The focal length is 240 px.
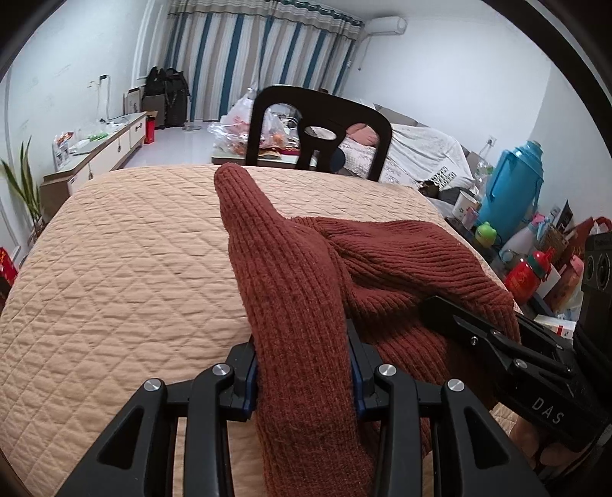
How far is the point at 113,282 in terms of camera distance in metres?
0.184

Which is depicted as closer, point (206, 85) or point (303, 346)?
point (303, 346)

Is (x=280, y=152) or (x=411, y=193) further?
(x=280, y=152)

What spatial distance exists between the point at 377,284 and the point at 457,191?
144.2 cm

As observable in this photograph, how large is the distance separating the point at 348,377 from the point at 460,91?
2.707 m

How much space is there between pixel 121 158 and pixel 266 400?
7.780 feet

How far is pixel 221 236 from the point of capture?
27.3 cm

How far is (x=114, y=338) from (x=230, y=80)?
3982 millimetres

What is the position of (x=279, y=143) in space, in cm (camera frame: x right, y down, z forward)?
(-14.2, -73.8, 132.2)

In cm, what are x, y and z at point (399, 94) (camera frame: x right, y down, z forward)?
(121.1, -209.8, 217.9)

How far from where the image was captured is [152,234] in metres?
0.245

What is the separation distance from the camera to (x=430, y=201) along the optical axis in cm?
61.0

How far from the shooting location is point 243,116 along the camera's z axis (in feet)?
3.759

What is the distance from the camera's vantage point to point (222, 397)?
6.8 centimetres

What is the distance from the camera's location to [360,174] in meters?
1.716

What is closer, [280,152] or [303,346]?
[303,346]

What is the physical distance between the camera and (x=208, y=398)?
0.062m
